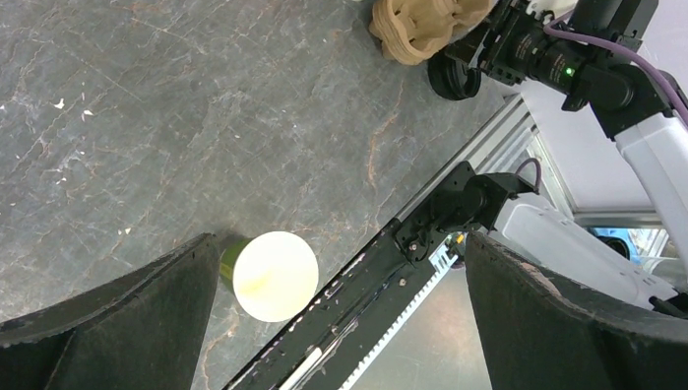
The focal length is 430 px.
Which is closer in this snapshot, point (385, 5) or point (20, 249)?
point (20, 249)

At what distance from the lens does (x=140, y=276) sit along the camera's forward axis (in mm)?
103

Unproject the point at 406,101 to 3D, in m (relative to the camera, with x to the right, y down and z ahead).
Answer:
(0.097, -0.146, 0.663)

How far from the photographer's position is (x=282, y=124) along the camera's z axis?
21.78 inches

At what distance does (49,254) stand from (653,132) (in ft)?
1.957

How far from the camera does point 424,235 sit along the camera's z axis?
25.80 inches

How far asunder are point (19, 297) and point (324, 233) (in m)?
0.335

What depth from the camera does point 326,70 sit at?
59.1 cm

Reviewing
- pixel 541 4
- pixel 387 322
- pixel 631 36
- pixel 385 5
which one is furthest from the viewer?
pixel 387 322

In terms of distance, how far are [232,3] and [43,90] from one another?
0.769 feet

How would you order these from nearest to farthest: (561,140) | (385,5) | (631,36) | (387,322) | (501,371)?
(501,371)
(631,36)
(385,5)
(387,322)
(561,140)

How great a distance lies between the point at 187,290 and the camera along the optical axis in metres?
0.118

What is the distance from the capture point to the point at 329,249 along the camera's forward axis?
580 mm

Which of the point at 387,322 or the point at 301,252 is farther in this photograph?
the point at 387,322

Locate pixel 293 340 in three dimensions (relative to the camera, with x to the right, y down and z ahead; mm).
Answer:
(-64, 185, 547)

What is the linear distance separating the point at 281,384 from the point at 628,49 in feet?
1.780

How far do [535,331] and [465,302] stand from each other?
65.3 cm

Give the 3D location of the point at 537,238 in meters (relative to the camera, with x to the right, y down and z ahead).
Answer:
(0.235, 0.053, 0.514)

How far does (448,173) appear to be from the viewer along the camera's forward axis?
70.0cm

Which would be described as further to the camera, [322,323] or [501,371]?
[322,323]

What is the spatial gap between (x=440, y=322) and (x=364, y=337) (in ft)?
0.479

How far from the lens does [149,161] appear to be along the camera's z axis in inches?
18.39

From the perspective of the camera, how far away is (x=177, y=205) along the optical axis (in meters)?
0.481
